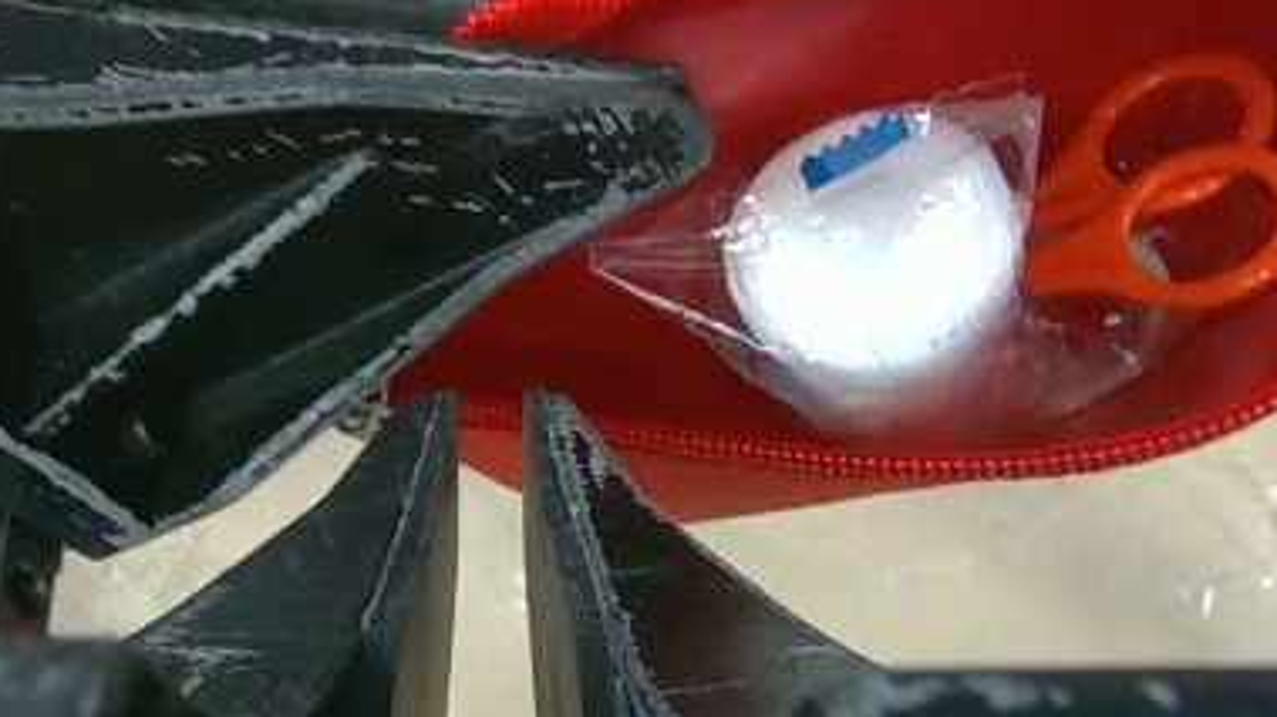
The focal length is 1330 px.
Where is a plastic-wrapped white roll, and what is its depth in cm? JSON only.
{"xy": [877, 233], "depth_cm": 14.1}
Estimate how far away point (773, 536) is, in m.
0.364
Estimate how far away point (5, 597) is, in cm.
14.3
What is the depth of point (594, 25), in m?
0.134
